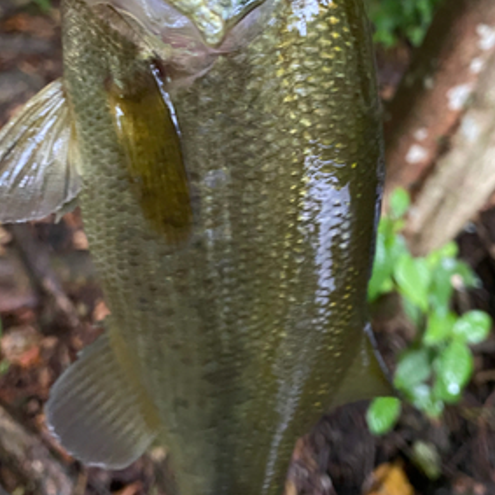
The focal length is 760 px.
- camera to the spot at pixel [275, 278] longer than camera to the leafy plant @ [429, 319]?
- No
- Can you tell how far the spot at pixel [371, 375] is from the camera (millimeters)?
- 439 millimeters
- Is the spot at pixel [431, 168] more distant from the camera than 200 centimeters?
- No
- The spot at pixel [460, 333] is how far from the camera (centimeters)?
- 66.7 centimeters
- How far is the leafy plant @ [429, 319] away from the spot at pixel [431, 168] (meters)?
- 0.135 meters
